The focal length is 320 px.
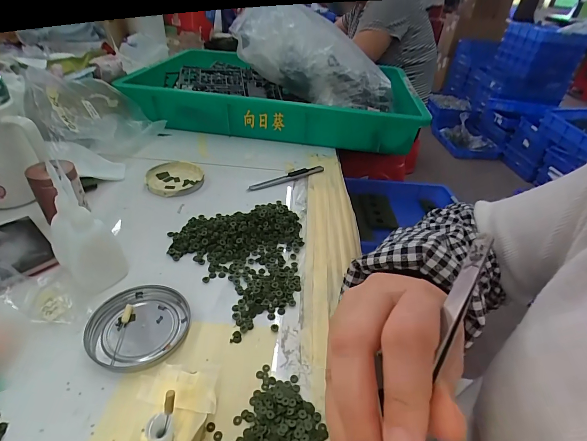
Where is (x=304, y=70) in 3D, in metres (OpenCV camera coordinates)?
(0.021, -0.282, 0.612)

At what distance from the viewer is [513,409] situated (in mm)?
198

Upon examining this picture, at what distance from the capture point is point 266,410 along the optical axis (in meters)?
0.230

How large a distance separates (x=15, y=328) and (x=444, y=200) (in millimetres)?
1265

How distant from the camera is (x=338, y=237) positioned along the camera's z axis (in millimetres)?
381

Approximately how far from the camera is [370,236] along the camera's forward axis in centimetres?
109.2

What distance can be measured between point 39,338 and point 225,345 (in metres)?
0.145

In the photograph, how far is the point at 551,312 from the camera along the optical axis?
0.709ft

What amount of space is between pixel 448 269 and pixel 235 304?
18.8cm

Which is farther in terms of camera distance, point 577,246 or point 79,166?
point 79,166

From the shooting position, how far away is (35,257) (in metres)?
0.318

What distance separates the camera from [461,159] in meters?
2.394

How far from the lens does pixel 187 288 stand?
31.3 cm

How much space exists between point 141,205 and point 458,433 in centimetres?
41.0

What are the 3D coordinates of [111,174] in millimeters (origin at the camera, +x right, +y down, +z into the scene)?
(-256, -65, 454)

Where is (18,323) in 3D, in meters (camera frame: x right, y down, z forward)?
(-0.216, 0.081, 0.255)

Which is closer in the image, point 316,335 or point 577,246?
point 577,246

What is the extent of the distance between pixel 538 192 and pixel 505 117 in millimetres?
2590

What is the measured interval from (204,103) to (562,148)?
229.0 cm

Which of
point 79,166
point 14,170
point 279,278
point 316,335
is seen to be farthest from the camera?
point 79,166

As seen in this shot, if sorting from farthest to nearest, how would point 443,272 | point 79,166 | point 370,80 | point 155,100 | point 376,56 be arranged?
point 376,56, point 370,80, point 155,100, point 79,166, point 443,272

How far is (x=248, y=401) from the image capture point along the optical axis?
23.8cm

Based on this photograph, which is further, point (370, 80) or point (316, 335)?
point (370, 80)
